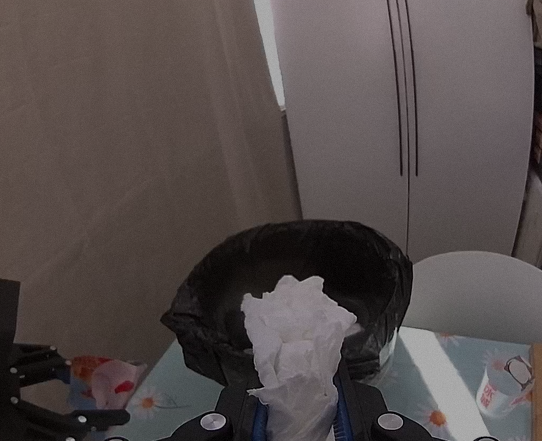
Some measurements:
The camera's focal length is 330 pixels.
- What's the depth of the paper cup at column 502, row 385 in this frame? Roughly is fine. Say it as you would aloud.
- Twenty-nine centimetres
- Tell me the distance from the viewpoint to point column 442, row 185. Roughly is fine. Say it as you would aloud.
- One hundred nineteen centimetres
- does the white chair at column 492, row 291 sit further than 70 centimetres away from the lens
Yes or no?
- No
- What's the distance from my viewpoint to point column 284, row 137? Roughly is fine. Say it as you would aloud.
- One hundred thirty-eight centimetres
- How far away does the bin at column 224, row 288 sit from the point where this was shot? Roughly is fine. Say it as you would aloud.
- Forty-three centimetres
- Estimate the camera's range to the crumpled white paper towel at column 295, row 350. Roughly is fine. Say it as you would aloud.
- Nine centimetres
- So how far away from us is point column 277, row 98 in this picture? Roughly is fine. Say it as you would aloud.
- One hundred thirty-two centimetres
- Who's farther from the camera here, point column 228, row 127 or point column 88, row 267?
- Point column 228, row 127
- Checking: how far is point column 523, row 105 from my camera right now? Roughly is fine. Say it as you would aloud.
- Eighty-eight centimetres
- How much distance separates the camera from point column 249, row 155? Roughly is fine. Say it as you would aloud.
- One hundred thirteen centimetres
